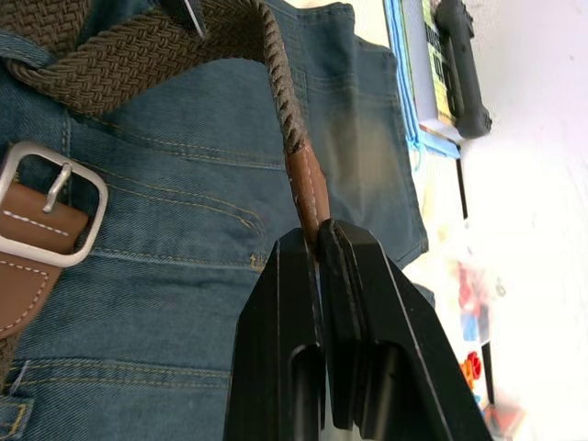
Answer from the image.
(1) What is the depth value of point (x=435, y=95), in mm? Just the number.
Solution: 524
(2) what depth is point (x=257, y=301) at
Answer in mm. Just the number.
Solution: 66
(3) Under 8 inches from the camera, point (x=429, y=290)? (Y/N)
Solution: N
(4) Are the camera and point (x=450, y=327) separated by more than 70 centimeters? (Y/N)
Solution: N
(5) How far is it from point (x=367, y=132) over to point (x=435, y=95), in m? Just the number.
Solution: 0.178
